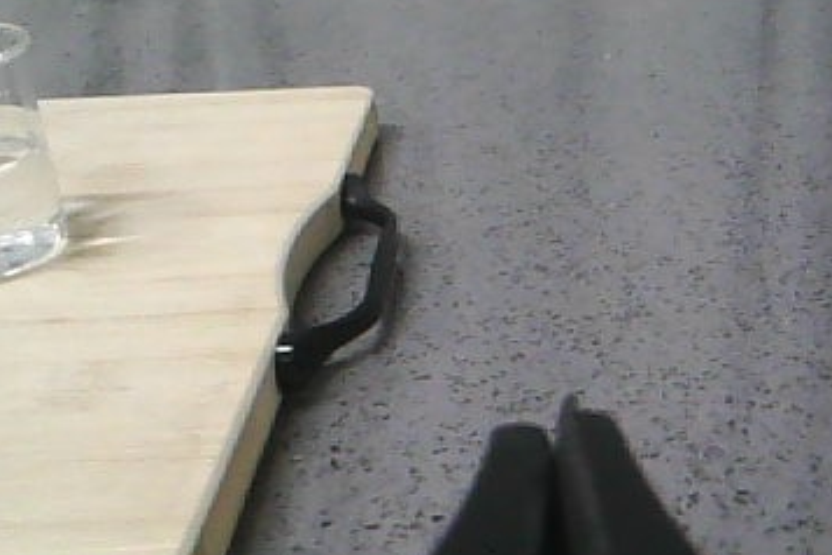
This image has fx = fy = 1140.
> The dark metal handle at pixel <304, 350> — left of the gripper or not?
yep
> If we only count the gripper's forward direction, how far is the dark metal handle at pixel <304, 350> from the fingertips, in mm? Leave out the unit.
155
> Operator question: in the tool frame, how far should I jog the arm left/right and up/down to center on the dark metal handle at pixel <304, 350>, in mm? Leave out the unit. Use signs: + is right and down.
-63, 66
